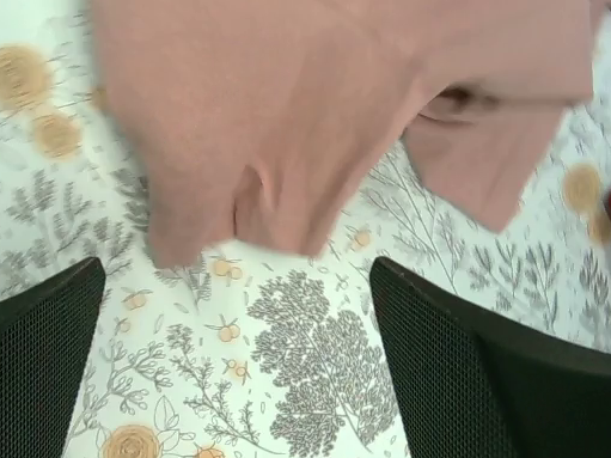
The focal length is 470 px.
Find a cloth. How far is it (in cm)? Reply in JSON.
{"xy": [273, 48], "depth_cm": 27.5}
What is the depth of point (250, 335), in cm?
33.4
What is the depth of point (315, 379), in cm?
34.6
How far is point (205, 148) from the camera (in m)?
0.268
